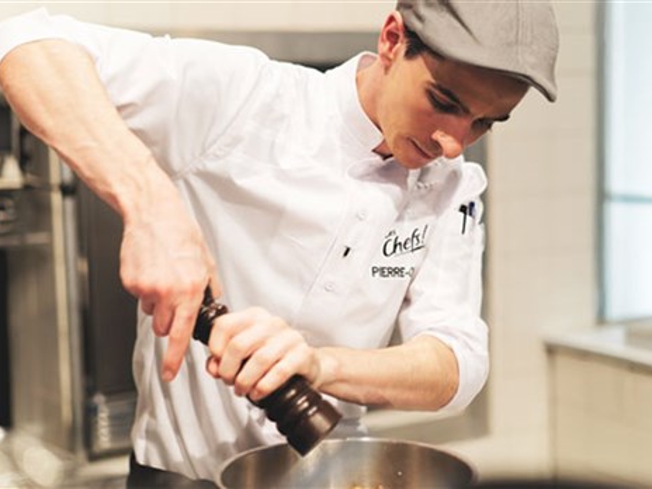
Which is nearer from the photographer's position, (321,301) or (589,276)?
(321,301)

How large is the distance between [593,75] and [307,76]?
1.73 m

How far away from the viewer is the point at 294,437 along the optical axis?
4.11ft

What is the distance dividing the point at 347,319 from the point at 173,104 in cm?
39

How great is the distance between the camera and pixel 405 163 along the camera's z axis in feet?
5.36

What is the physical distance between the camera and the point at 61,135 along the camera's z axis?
4.64 feet

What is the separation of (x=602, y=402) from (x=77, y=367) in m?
1.40

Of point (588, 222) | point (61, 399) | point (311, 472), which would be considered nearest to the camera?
point (311, 472)

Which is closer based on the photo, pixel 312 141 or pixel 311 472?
pixel 311 472

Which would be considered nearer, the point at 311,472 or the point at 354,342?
the point at 311,472

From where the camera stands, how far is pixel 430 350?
159cm

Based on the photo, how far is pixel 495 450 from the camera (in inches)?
127

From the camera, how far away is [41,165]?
2504 millimetres

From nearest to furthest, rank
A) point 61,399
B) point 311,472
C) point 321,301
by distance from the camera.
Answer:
1. point 311,472
2. point 321,301
3. point 61,399

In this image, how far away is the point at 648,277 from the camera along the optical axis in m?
3.37

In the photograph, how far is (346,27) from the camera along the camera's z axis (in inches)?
112

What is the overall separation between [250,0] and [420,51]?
4.02 feet

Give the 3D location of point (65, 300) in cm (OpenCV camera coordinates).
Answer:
(-54, 12, 252)

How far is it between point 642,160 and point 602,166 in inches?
4.5

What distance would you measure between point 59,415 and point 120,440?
0.14 meters

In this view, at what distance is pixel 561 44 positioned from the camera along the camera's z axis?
3.17 meters

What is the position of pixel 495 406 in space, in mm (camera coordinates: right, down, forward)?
(448, 429, 3229)

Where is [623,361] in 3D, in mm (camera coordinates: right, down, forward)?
(754, 298, 3100)
